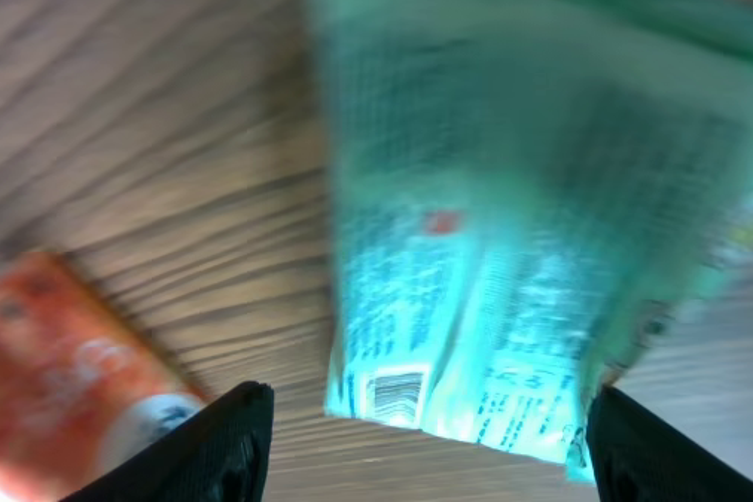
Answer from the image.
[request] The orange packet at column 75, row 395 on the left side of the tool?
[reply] yes
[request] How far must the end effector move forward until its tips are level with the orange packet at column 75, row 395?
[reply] approximately 2.5 centimeters
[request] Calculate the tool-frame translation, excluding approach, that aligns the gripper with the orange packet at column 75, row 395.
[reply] left: 9.5 centimeters and down: 2.1 centimeters
